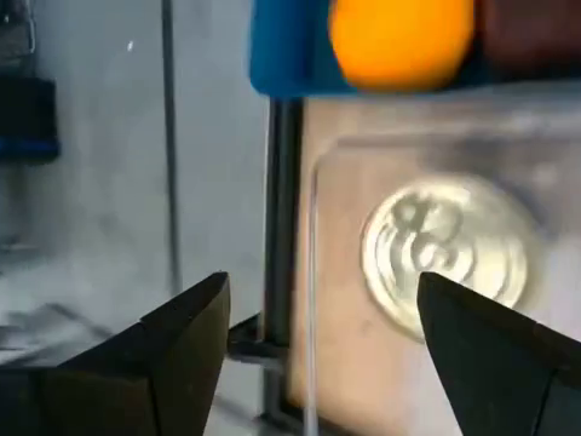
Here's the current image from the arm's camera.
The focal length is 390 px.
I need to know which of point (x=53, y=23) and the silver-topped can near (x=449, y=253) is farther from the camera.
Point (x=53, y=23).
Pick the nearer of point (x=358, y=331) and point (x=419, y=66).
Point (x=419, y=66).
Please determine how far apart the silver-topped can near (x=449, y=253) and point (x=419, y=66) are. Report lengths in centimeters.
10.9 cm.
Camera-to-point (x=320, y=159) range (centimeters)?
29.8 cm.
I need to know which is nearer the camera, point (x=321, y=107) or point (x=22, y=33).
Point (x=321, y=107).
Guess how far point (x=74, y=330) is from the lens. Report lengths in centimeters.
228.8 cm.
